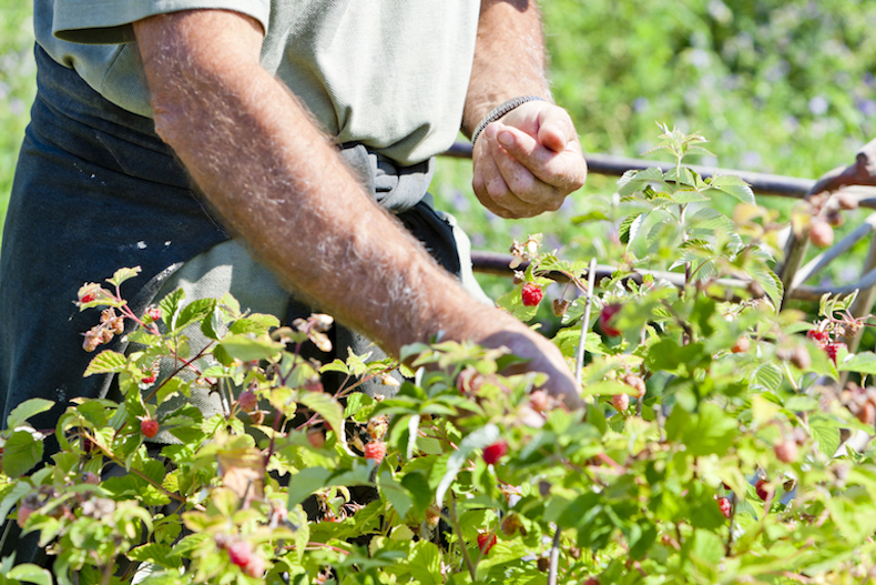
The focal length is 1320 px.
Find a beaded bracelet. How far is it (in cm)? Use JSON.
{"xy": [501, 112], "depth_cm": 109.0}
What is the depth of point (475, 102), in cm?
114.4
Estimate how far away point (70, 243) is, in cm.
96.6
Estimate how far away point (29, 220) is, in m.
0.982
